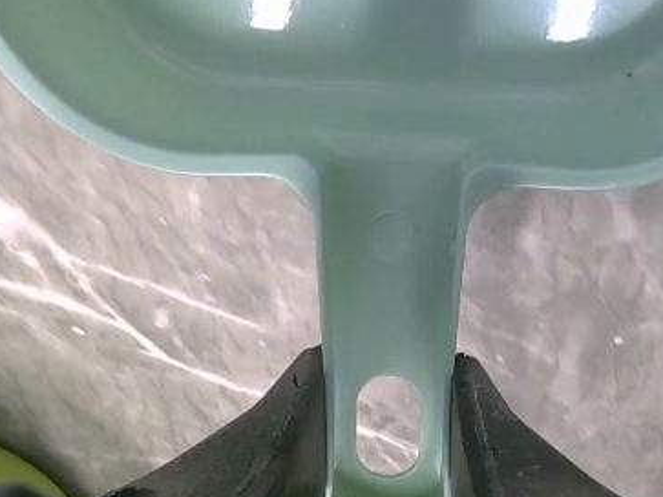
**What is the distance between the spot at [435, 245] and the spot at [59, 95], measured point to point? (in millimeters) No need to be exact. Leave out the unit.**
66

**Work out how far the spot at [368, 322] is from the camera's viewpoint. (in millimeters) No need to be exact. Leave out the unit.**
132

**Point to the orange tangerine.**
Not visible.

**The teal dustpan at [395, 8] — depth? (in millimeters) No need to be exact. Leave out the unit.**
140

